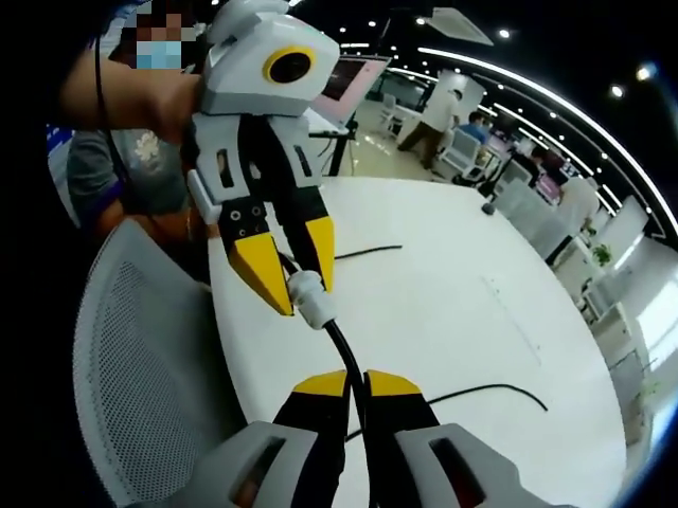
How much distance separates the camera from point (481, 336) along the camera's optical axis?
38.3 cm

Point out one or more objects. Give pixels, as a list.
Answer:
- cable (341,341)

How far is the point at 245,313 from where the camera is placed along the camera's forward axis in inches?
11.72

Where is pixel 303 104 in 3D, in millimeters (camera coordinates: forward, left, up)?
(122, 31, 108)

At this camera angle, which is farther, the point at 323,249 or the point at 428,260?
the point at 428,260

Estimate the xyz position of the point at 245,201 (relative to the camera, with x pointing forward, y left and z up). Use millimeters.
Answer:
(107, 55, 33)

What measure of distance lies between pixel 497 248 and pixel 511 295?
0.731 feet

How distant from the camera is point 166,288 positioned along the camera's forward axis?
22.8 cm

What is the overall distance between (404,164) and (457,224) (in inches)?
107.78

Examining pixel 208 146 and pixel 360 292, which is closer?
pixel 208 146

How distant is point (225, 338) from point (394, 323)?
0.264 m

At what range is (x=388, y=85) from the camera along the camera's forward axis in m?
4.016

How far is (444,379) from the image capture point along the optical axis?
0.304m

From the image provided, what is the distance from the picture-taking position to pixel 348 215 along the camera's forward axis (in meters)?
0.524

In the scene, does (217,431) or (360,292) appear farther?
(360,292)

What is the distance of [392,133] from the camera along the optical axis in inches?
145.42

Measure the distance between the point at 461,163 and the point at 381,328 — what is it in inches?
111.33

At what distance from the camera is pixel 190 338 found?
0.776 ft
